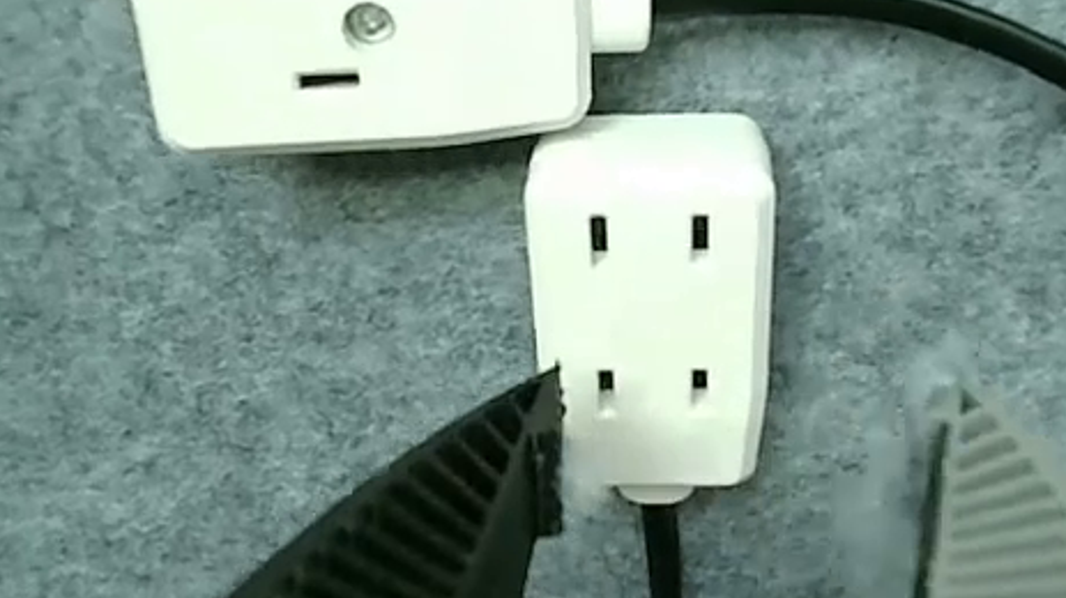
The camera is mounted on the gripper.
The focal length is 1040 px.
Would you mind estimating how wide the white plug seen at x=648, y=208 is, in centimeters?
3.0 centimeters

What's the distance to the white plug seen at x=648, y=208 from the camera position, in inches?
4.9 inches

